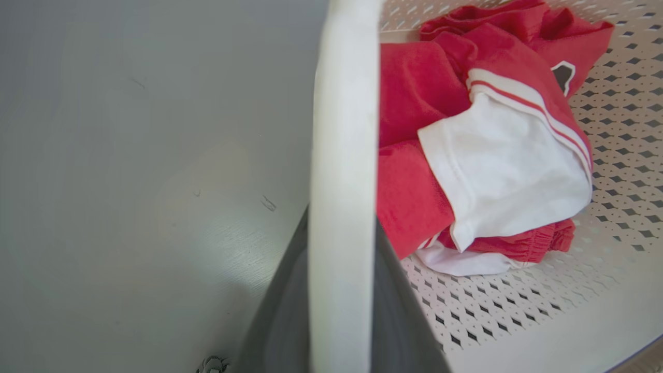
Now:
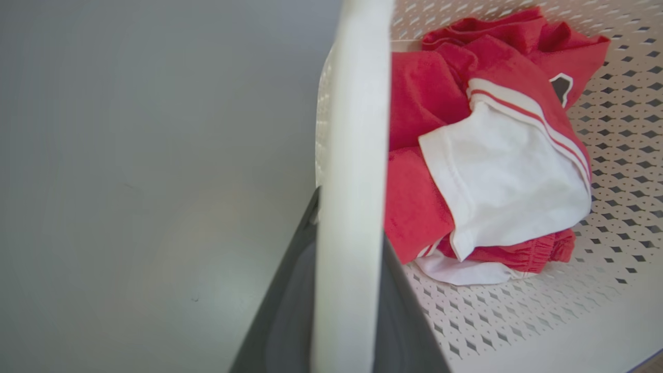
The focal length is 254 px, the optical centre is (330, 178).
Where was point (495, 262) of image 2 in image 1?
[495, 252]
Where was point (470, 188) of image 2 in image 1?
[469, 181]
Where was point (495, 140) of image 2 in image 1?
[495, 132]
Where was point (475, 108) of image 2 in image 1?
[475, 99]
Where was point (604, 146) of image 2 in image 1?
[606, 135]
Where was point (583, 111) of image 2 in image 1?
[585, 99]
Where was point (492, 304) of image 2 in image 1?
[492, 295]
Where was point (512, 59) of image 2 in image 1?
[512, 48]
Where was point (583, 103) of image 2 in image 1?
[585, 92]
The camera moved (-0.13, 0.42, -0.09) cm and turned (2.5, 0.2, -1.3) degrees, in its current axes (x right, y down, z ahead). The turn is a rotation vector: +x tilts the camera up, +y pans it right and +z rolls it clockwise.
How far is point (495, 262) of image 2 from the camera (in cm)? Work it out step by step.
Match in image 1: (495, 252)
Lens distortion: small
Without the rotation = (495, 252) rotated by (-2.5, -0.2, 1.3) degrees = (494, 268)
Parallax in y = 268 - 262 = 6 px, too small to triangulate
Estimated depth ≈ 18.3 cm
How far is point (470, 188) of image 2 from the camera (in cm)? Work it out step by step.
Match in image 1: (469, 181)
Lens distortion: small
Without the rotation = (469, 181) rotated by (-2.5, -0.2, 1.3) degrees = (468, 195)
Parallax in y = 195 - 188 = 7 px, too small to triangulate
Estimated depth ≈ 14.0 cm
